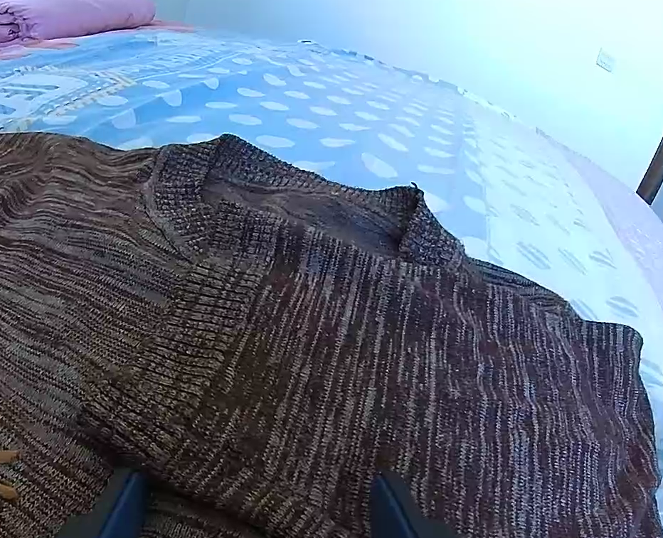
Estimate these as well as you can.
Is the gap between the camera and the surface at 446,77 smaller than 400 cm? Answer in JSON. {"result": true}
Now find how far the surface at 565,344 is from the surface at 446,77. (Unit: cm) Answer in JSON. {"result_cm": 195}
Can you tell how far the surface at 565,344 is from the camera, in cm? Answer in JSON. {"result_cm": 19}
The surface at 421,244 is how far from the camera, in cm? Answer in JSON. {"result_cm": 22}
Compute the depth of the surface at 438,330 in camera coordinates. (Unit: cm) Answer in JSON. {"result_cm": 17}
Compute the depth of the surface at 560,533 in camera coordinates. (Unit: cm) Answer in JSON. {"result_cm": 11}
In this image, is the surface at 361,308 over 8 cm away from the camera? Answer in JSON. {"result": true}
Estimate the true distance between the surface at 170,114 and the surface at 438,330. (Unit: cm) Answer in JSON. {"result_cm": 31}
